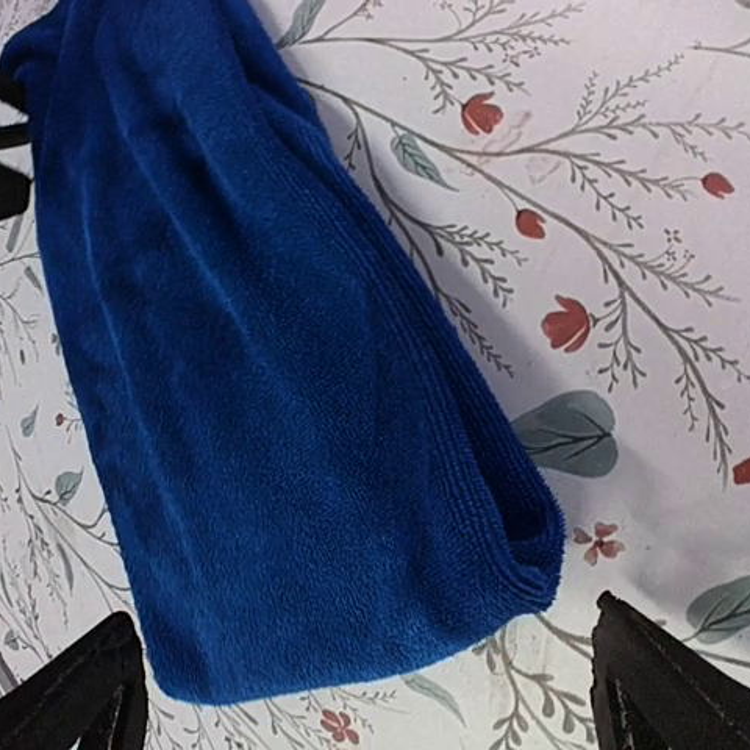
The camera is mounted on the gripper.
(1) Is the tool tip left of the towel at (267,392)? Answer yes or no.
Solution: No.
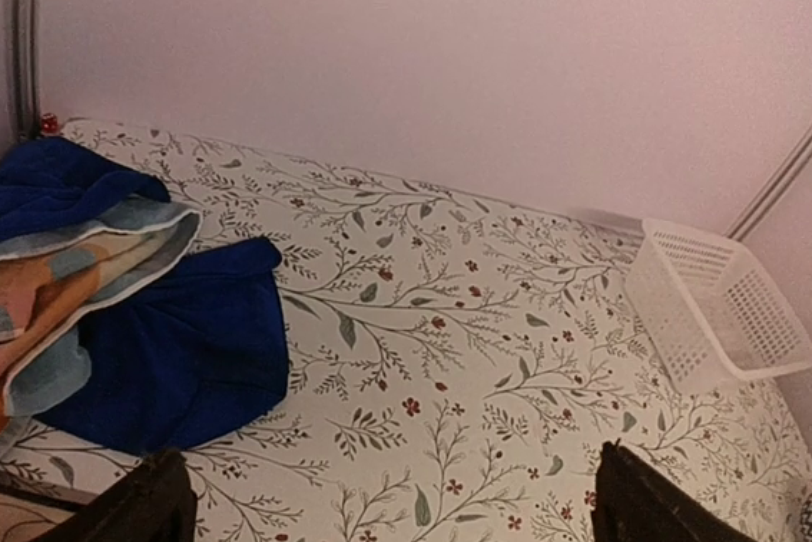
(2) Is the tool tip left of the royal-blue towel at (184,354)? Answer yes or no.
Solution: No.
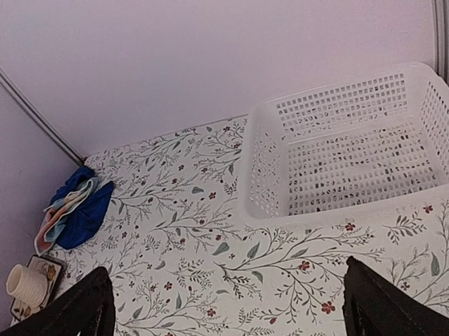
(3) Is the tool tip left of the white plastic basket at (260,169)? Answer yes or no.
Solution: Yes.
